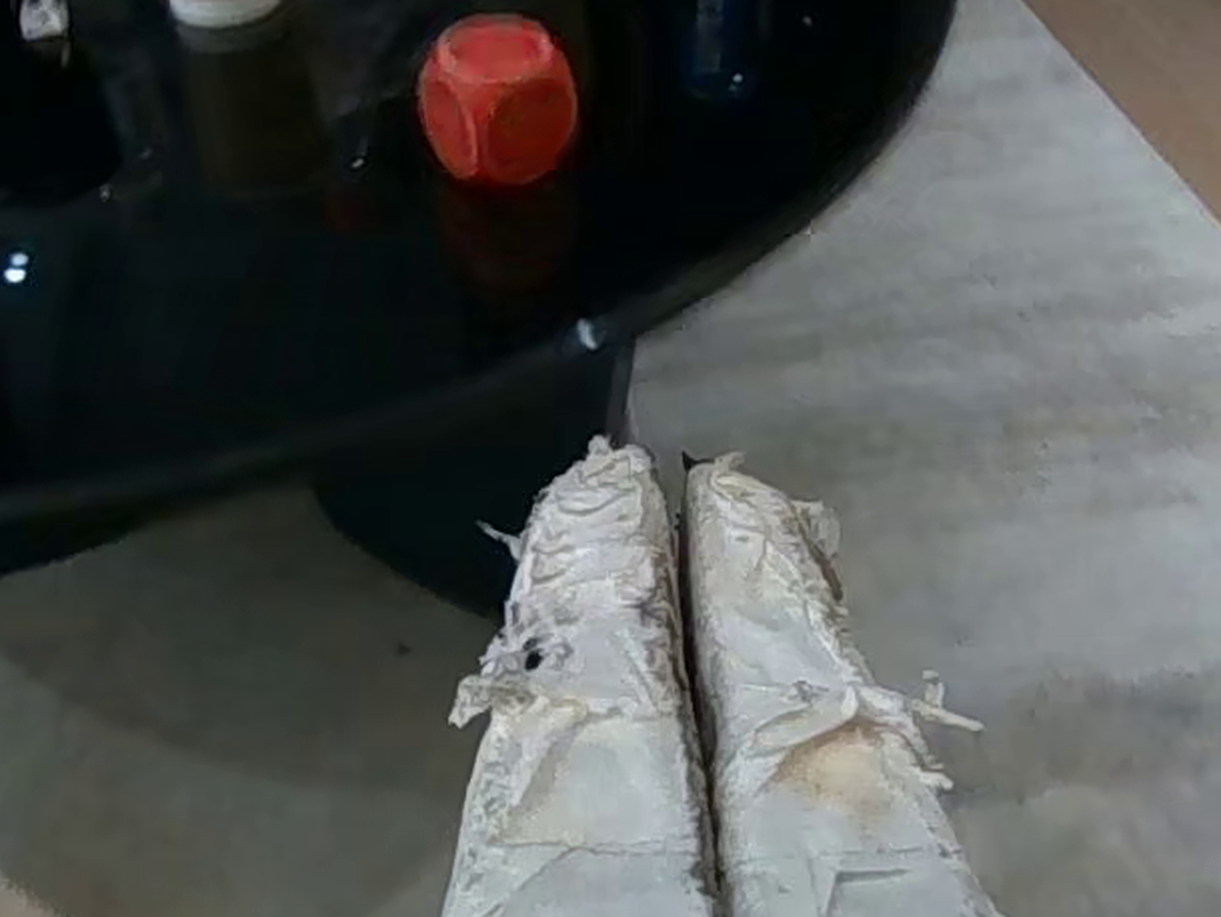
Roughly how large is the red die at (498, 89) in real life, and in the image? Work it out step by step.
Physical span ~ 6.8 cm
Edge pixels: (498, 15), (498, 185)
Span in the image = 185 - 15 = 170 px
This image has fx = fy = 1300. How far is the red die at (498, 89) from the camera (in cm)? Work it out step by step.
Depth = focal length * physical span / span in the image = 1300 * 6.8 / 170 = 52.0 cm
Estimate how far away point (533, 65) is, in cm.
51.7
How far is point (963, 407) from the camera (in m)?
1.063
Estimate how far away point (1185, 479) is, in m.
0.997
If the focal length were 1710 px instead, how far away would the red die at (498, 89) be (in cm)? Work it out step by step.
Depth = focal length * physical span / span in the image = 1710 * 6.8 / 170 = 68.4 cm
